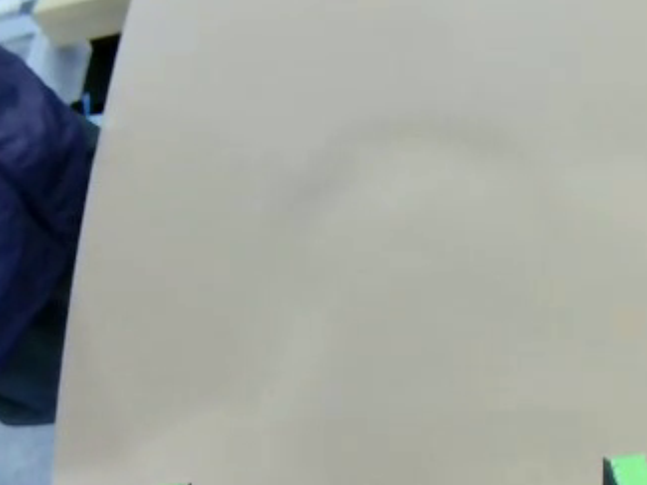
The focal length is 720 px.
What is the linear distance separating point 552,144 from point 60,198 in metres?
0.461

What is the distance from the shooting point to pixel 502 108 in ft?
1.701

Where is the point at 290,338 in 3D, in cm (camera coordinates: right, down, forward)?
(-2.2, 6.4, 48.4)

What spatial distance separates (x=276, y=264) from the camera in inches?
19.93

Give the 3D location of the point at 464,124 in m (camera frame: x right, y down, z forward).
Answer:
(0.102, -0.087, 0.520)

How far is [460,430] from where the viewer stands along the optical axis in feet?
1.438

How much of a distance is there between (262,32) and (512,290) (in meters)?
0.297

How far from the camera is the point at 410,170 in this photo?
513mm

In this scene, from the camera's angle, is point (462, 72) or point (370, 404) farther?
point (462, 72)

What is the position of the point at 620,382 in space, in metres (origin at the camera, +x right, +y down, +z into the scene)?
(0.188, 0.088, 0.429)

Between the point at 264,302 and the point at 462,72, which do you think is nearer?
the point at 264,302

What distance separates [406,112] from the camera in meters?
0.532

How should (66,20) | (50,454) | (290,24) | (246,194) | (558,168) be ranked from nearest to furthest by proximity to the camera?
1. (558,168)
2. (246,194)
3. (290,24)
4. (50,454)
5. (66,20)

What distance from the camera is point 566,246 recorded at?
1.543 feet

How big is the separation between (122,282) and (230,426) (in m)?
0.138

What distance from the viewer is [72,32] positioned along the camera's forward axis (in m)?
1.677

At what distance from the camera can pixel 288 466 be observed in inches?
17.76

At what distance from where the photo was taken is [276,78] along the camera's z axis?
567 mm

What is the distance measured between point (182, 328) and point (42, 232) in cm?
24.8

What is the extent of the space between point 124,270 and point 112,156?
0.332 ft

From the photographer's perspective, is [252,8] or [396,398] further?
[252,8]

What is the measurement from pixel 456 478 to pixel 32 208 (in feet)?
1.496

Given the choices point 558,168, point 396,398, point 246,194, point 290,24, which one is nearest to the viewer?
point 396,398
